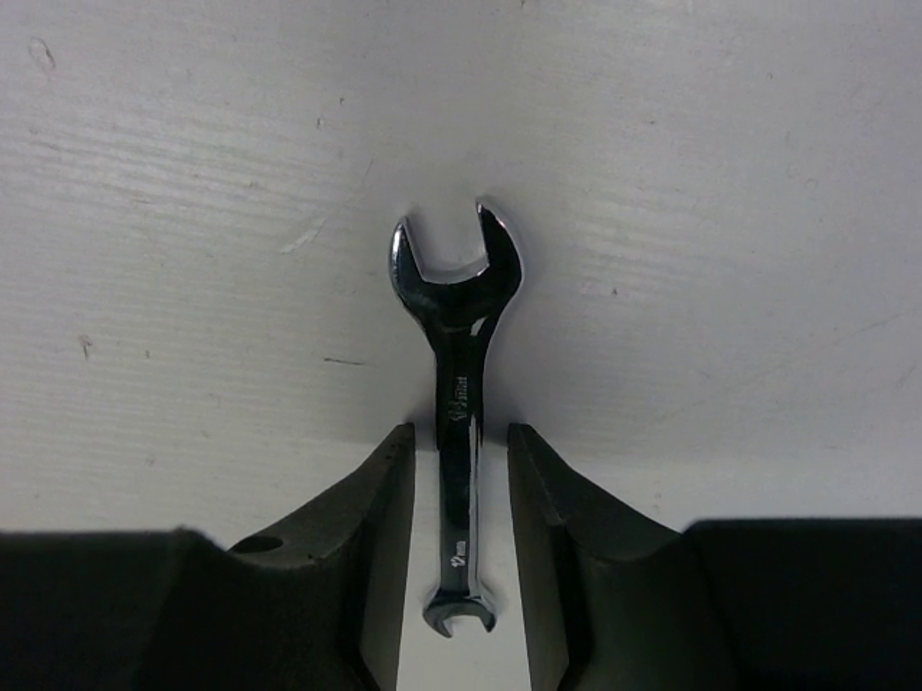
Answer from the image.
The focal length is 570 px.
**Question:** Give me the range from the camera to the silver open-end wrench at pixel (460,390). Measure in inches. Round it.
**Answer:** Roughly 5 in.

